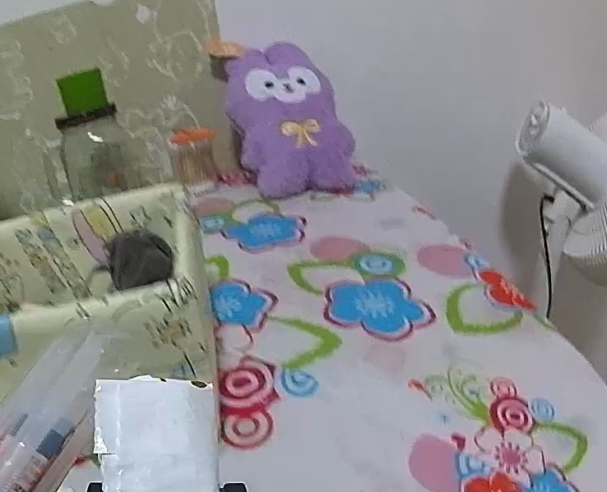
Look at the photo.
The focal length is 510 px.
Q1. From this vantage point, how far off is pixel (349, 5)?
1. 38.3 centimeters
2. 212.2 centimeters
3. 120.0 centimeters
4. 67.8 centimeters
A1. 4

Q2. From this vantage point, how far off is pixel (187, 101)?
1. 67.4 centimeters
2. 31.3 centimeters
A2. 1

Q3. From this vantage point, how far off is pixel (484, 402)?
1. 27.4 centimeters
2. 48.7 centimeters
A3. 1

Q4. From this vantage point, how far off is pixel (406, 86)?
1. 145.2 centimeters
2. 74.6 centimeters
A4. 2

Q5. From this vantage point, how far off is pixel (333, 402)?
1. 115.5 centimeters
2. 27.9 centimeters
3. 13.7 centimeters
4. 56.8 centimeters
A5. 2

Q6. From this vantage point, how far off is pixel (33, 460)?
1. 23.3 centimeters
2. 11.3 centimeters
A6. 2

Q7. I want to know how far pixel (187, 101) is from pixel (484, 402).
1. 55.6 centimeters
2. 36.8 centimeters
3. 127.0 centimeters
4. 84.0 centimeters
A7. 1

